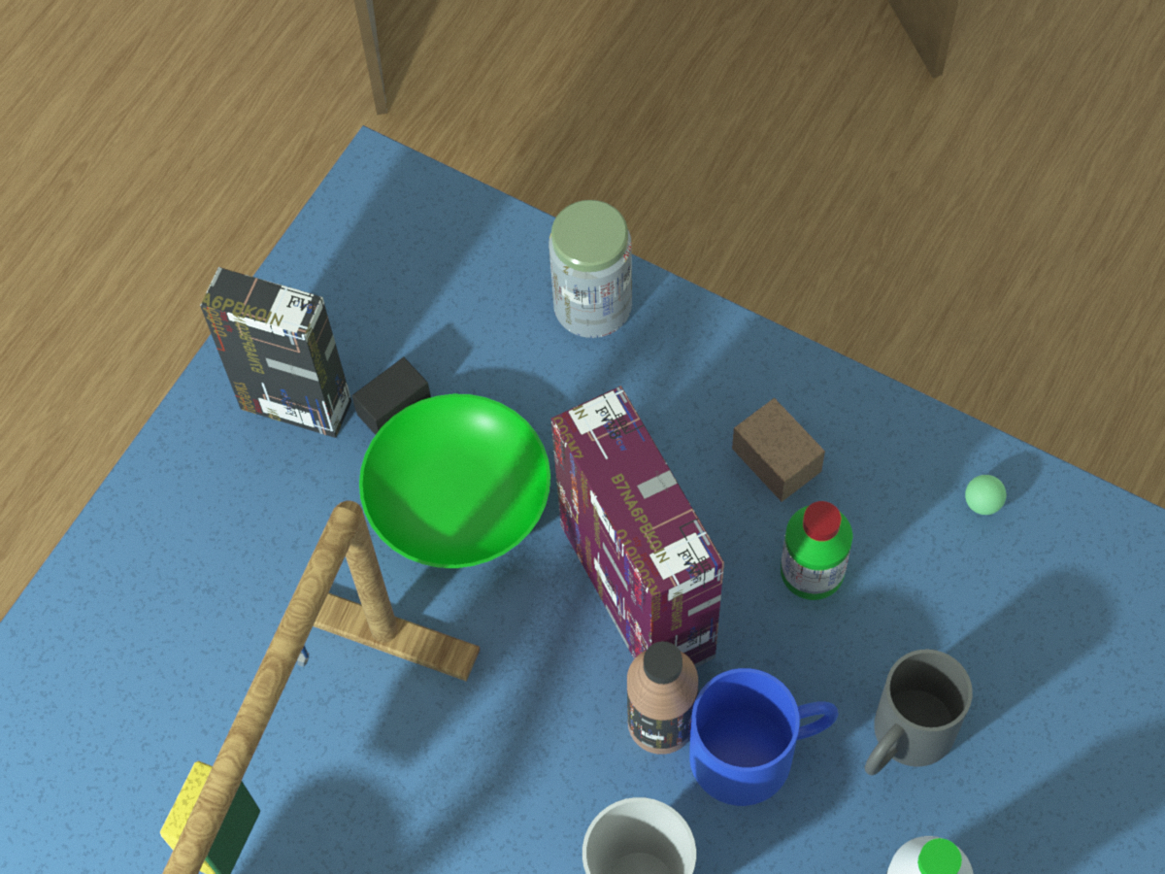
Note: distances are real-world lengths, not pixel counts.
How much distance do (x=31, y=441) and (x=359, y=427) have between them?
0.821 meters

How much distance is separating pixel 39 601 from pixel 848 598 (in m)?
0.692

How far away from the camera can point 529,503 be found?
1.809m

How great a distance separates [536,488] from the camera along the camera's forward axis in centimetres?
181.1

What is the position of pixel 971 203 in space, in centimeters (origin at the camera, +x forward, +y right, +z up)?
(264.6, 49.0, 29.4)

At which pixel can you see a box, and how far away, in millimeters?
(278, 351), 1731 millimeters

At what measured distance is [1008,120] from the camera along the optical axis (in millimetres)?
2699

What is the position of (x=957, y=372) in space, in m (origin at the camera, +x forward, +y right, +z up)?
(2.544, 0.455, 0.078)

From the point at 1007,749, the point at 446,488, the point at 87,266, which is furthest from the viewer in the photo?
the point at 87,266

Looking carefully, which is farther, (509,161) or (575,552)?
(509,161)

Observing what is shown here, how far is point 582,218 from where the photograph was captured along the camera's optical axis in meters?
1.797

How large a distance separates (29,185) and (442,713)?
1248 mm

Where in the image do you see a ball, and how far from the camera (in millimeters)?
(985, 494), 1783 millimeters

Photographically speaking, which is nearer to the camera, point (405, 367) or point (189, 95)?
point (405, 367)

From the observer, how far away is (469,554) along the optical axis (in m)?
1.791

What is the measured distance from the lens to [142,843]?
1.705m

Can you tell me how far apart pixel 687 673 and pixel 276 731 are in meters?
0.360

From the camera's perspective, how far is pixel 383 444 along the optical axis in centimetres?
182.8

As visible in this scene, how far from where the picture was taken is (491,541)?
1.800 metres
